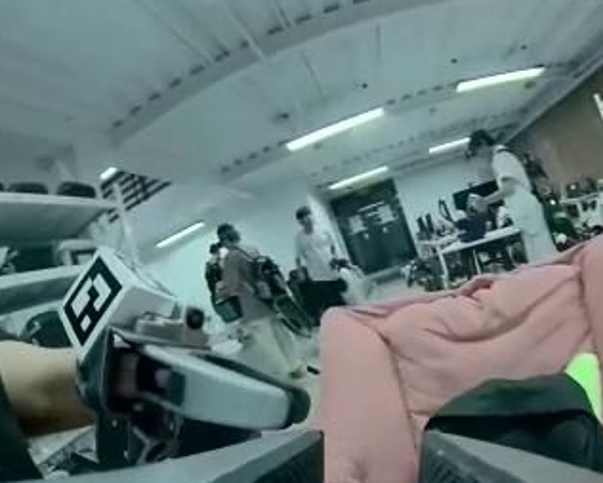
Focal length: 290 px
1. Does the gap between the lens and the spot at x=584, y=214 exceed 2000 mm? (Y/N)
Y
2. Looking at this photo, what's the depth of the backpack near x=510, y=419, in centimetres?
18.9 cm
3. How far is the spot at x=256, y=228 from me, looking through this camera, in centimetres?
516.2 cm
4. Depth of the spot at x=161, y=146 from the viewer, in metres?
3.420 m
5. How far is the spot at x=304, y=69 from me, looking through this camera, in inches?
114.1 in
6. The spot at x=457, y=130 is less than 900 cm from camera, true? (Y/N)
Y
